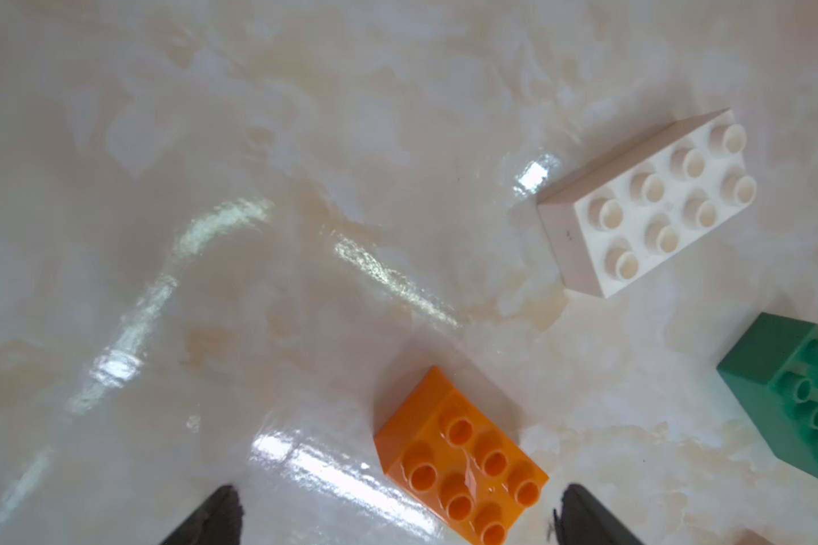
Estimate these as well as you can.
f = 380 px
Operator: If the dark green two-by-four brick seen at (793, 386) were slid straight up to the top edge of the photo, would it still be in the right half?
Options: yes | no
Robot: yes
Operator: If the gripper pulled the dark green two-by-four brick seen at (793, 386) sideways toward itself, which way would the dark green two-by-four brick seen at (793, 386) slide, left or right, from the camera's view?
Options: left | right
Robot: left
